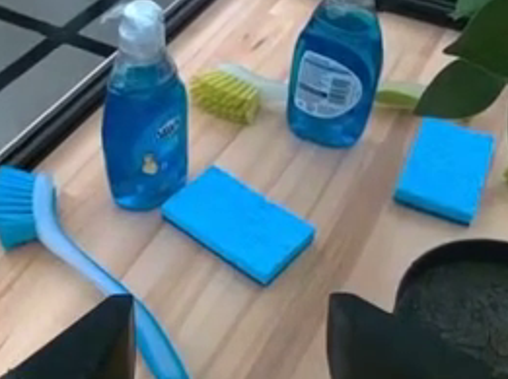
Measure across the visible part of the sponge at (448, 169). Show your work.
True span ≈ 6.3 cm
Edge pixels: (408, 156), (484, 182)
Span in pixels = √((484 − 408)² + (182 − 156)²) = 80 px
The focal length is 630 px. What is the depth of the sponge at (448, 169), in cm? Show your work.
Distance = focal length × true span ÷ span in pixels = 630 × 6.3 ÷ 80 = 49.6 cm
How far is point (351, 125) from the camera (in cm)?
54.4
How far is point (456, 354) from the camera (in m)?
0.080
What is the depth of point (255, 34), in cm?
68.5
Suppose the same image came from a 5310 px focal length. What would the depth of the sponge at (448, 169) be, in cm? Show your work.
Distance = focal length × true span ÷ span in pixels = 5310 × 6.3 ÷ 80 = 418.2 cm
